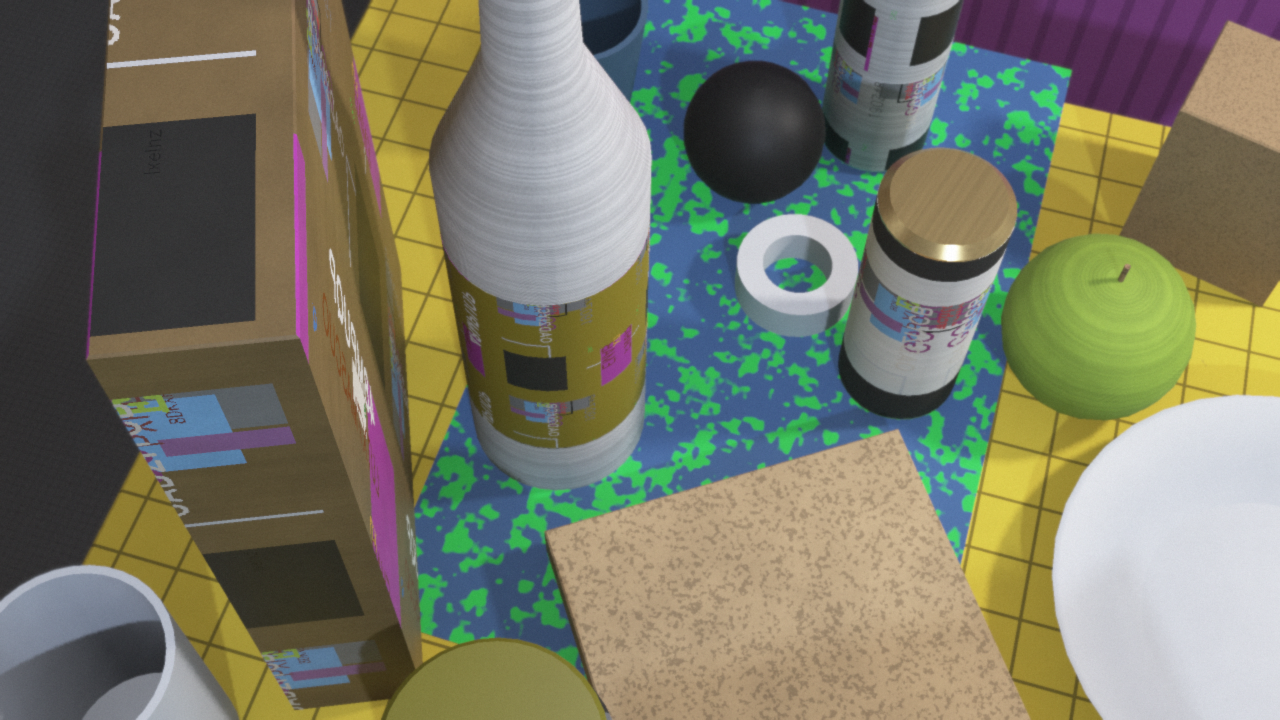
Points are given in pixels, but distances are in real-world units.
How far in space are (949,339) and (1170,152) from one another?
0.14m

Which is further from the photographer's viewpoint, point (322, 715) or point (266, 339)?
point (322, 715)

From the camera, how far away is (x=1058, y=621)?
0.62 m

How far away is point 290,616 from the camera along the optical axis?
0.54m

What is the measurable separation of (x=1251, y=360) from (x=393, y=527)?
1.312ft

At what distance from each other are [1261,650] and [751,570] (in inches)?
8.32

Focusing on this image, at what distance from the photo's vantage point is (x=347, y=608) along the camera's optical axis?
1.760 ft

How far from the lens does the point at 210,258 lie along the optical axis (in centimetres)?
39.4

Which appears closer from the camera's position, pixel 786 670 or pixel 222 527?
pixel 222 527

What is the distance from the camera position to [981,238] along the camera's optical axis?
1.894 feet

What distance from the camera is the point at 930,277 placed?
1.930 ft

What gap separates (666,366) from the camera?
703 millimetres

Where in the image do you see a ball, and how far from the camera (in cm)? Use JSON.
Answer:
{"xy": [754, 132], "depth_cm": 69.6}

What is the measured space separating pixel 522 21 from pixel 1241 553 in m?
0.40

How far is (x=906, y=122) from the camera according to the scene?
724 millimetres

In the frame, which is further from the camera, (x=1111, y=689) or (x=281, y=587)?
(x=1111, y=689)

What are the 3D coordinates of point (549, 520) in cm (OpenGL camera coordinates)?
(-3.9, -6.9, -66.4)

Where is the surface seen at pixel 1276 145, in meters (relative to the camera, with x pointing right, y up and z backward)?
(0.265, 0.089, -0.646)
